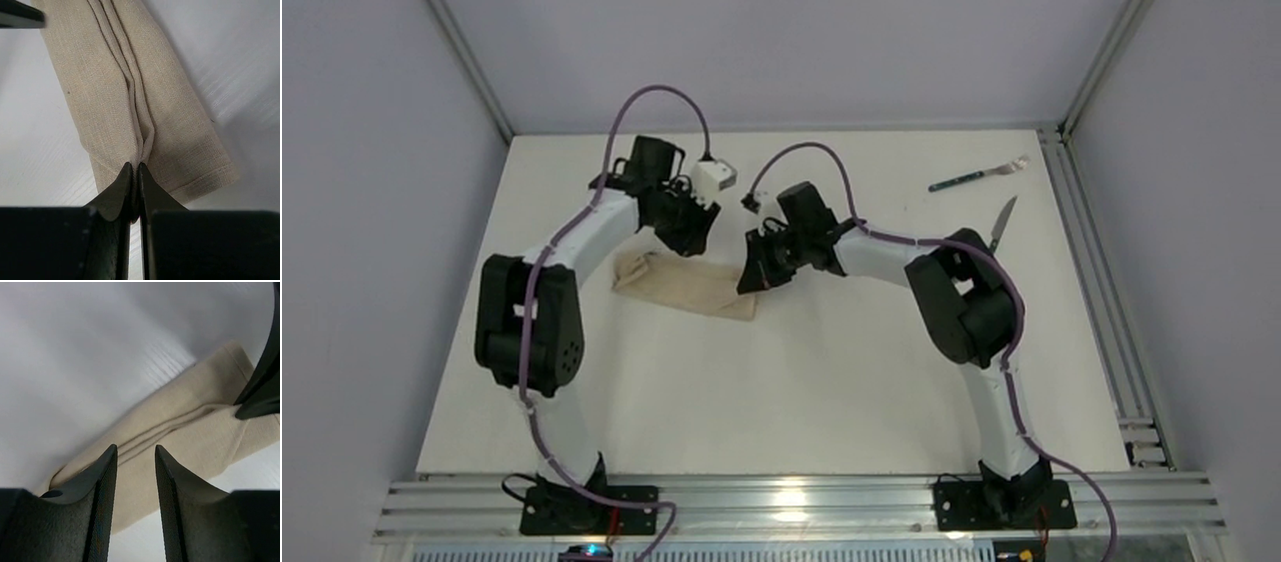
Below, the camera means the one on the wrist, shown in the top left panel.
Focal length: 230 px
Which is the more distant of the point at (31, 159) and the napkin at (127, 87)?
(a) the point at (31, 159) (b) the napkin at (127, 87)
a
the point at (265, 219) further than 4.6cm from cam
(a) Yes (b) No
b
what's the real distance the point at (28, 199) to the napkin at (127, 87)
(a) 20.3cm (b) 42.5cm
a
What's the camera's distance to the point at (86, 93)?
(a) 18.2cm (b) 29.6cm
a
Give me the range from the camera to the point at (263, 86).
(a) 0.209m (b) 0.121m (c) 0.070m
b
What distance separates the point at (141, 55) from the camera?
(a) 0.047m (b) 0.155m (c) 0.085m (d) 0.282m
b
